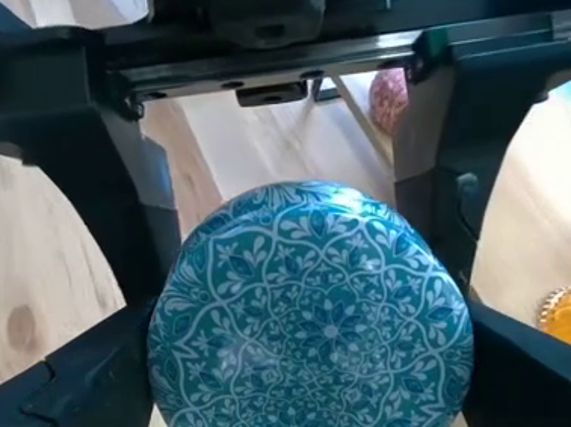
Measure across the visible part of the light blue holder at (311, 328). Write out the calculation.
True size: about 5.8 cm
Edge pixels: (170, 277), (456, 413)
Size in the image = sqrt((456 - 170)^2 + (413 - 277)^2) = 317 px
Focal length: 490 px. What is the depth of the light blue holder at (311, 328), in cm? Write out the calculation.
Distance = focal length * true size / size in the image = 490 * 5.8 / 317 = 9.0 cm
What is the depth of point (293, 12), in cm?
9.5
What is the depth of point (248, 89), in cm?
12.3
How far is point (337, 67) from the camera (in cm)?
11.1
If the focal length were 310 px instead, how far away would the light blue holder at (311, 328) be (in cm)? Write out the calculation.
Distance = focal length * true size / size in the image = 310 * 5.8 / 317 = 5.7 cm
